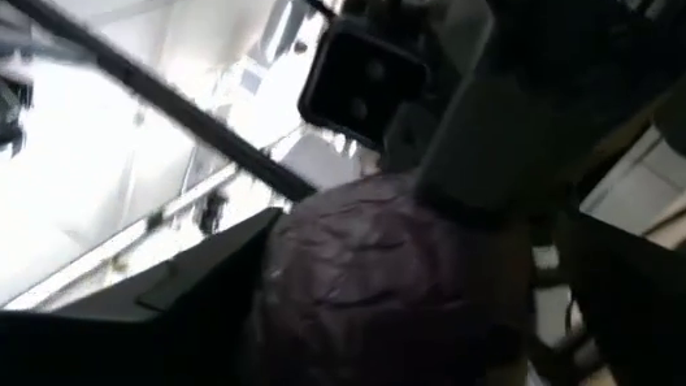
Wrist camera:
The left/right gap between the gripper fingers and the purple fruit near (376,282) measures 0.012 meters to the left.
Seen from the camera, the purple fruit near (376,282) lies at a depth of 0.068 meters.
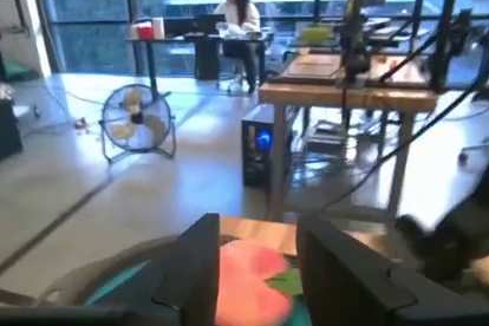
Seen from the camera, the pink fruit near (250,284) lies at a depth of 0.275 meters.
